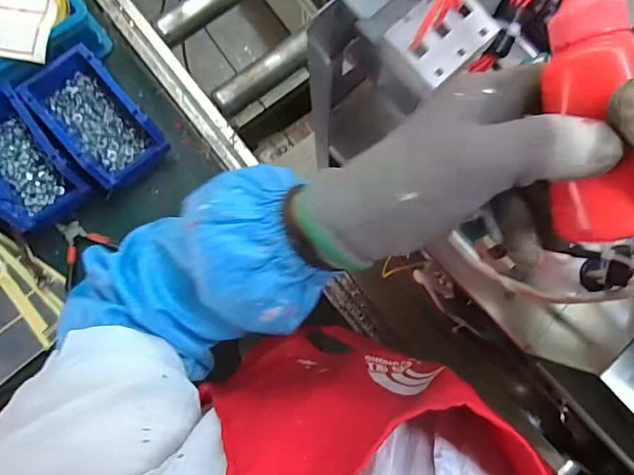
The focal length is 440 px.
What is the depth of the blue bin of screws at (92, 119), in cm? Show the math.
Opposite edges: (45, 65), (142, 178)
True size ≈ 19.8 cm
Apparent size = √((142 - 45)² + (178 - 65)²) = 149 px
Distance from the camera = focal length × true size / apparent size = 440 × 19.8 / 149 = 58.5 cm
